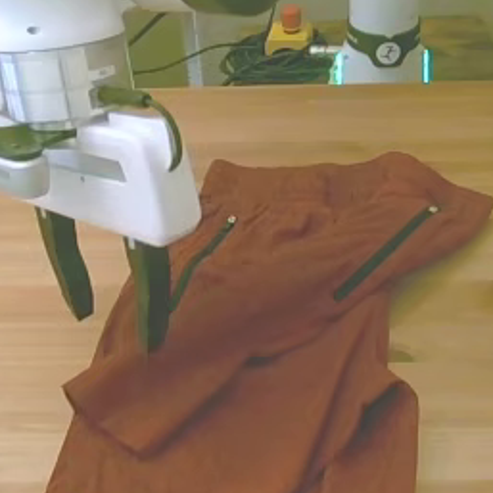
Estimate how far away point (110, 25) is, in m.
0.487
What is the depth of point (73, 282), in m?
0.591
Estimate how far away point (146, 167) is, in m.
0.454
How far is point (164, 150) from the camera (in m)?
0.458
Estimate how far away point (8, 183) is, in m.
0.583
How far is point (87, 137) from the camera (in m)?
0.484
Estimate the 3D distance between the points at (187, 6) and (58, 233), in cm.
20.1
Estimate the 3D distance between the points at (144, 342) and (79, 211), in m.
0.104
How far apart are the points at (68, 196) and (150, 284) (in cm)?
8.3
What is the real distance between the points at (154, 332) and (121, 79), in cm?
18.2
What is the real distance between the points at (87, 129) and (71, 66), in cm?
4.1
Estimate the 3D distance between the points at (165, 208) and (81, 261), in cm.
16.3
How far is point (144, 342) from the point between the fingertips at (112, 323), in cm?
4.9
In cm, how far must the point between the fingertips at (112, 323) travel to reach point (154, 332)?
5.0
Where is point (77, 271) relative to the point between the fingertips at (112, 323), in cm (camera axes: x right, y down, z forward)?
-3.1, -3.6, 1.8
